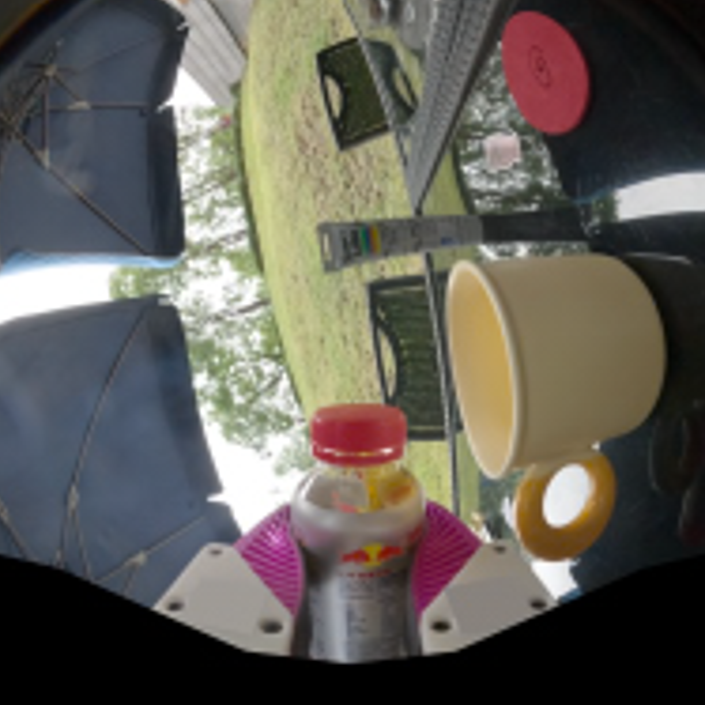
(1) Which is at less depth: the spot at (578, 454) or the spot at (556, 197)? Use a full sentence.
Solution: Looking at the spot at (578, 454) and the spot at (556, 197), the camera sits closer to the spot at (578, 454).
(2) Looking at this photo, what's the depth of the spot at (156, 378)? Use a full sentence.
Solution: The estimated depth of the spot at (156, 378) from the camera is 162.8 centimetres.
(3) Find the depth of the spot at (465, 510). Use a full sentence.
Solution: The distance from the camera to the spot at (465, 510) is 59.3 centimetres.
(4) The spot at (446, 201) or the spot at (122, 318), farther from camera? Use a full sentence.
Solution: Given the spot at (446, 201) and the spot at (122, 318), the farther one from the lens is the spot at (122, 318).
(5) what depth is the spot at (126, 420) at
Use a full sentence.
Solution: From the lens, the spot at (126, 420) is about 139.4 centimetres away.
